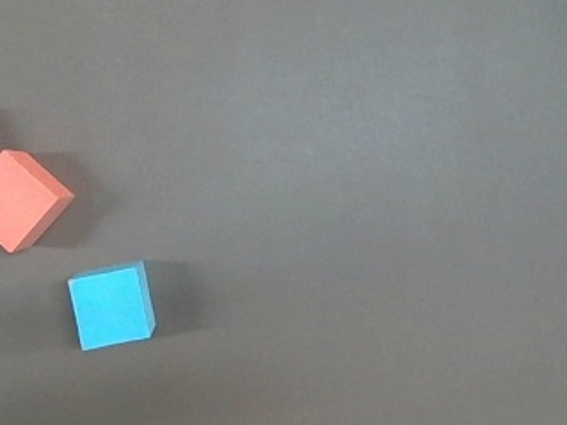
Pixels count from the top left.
What's the distance to the light blue block near (112, 310) from the camera position in centimetres? Leave out the unit.

57.4

Ignore everything else; how wide is the light blue block near (112, 310) in centimetres? Leave out the unit.

6.3

How far apart, point to point, are the orange block near (15, 200) and the light blue block near (112, 310) in centimetres? Leave out the unit.

12.1

